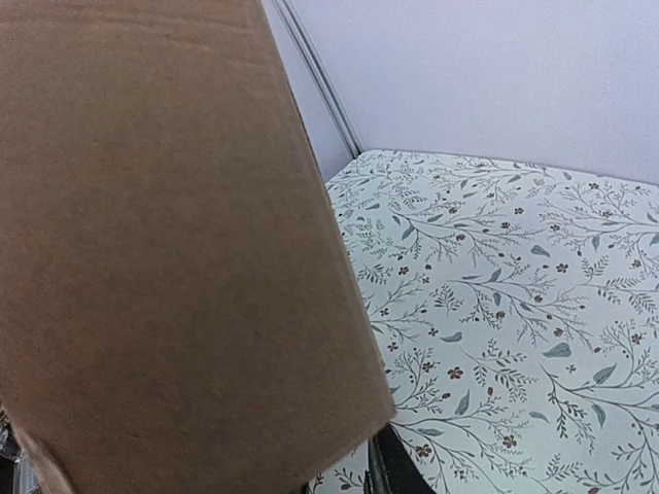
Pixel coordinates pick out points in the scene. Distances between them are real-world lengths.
The spot at (x=555, y=444) lies at a distance from the spot at (x=432, y=30) of about 65 cm.
The spot at (x=452, y=127) has a depth from the camera of 67 cm.
Relative to the camera, the spot at (x=587, y=364) sits at a depth of 29 cm.
Between the spot at (x=555, y=444) and the spot at (x=335, y=173), the one that comes first in depth is the spot at (x=555, y=444).
Straight-line distance, the spot at (x=452, y=127) to the spot at (x=614, y=407): 59 cm.
The z-distance from the camera to the spot at (x=614, y=407) is 24 cm.
The spot at (x=432, y=30) sits 54 cm from the camera.
